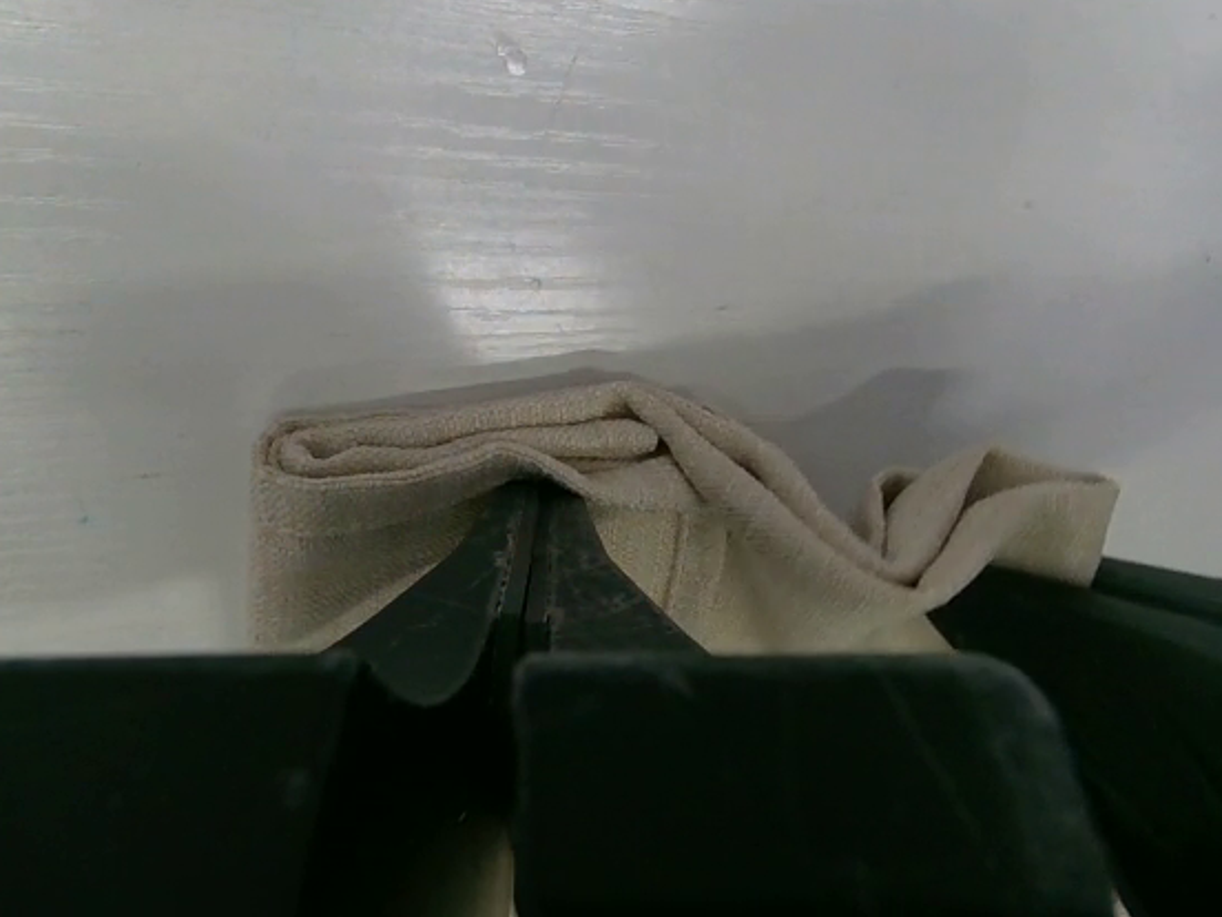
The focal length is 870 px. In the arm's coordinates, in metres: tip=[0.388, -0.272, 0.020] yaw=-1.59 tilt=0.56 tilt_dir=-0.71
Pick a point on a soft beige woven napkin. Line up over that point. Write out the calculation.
Soft beige woven napkin: at (705, 512)
Going straight down, the gripper lands at: (529, 481)
Gap right in the picture ≈ 0.030 m
Gap up in the picture ≈ -0.008 m
Picture right, in the arm's axes = (cos(yaw), sin(yaw)) = (cos(-1.59), sin(-1.59)) = (-0.019, -1.000)
Picture up, in the arm's axes = (-sin(yaw), cos(yaw)) = (1.000, -0.019)
Move = gap right × picture right + gap up × picture up = 0.030 × (-0.019, -1.000) + (-0.008) × (1.000, -0.019) = (-0.009, -0.030) m
Goal = tip + move = (0.388, -0.272) + (-0.009, -0.030) = (0.379, -0.302) m
Distance to move = √((-0.009)² + (-0.030)²) = 0.031 m
Already lined up (within 0.02 m)? 0.031 ≥ 0.02, so no
